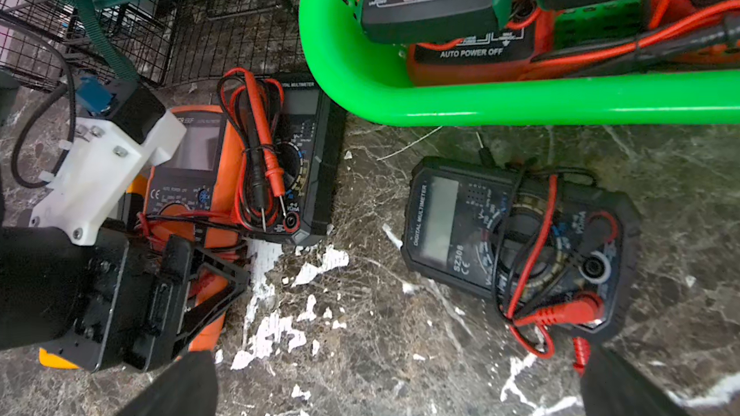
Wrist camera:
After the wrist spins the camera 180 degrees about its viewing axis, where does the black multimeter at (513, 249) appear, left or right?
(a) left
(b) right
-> (a)
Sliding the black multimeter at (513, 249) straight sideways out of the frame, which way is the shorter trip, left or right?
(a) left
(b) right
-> (b)
